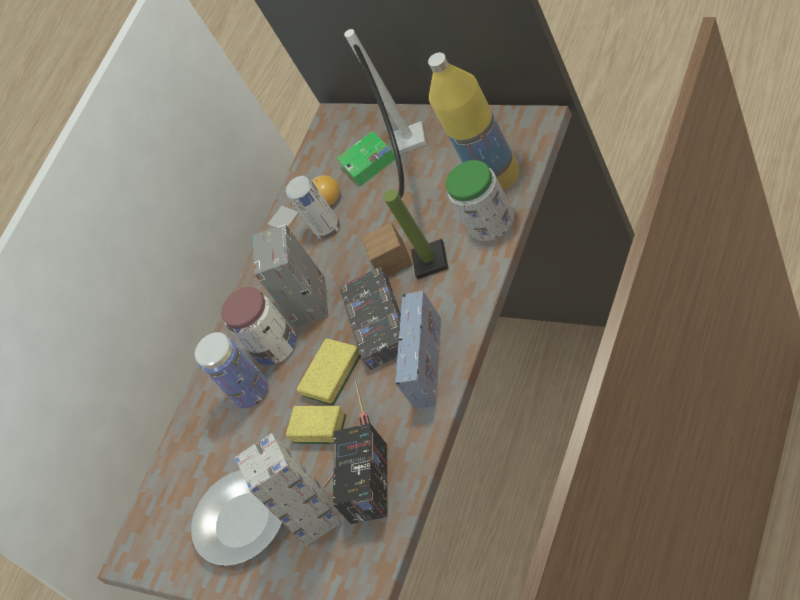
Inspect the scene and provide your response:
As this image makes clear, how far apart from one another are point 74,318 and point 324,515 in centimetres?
64.0

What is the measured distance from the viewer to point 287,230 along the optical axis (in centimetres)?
236.3

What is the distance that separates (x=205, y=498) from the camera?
228.2 cm

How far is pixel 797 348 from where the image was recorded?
2.872 metres

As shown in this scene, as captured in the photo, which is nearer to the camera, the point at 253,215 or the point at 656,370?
the point at 656,370

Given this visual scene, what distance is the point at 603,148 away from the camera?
3.499m

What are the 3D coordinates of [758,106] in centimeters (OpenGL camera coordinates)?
(90.3, 48.7, -338.1)

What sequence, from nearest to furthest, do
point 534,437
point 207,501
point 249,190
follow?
point 207,501, point 249,190, point 534,437

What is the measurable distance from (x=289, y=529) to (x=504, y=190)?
741mm

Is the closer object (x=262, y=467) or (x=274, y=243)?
(x=262, y=467)

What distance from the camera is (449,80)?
7.386 feet

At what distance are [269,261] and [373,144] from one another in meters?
0.399

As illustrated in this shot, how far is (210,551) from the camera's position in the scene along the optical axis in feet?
7.283

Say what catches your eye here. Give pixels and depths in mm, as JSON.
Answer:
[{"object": "box", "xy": [287, 489], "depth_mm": 2056}]

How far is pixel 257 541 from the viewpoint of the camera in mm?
2202

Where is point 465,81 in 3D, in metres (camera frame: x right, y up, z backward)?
(0.111, 0.369, -2.265)

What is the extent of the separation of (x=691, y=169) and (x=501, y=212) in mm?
354

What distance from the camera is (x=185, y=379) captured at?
107.56 inches
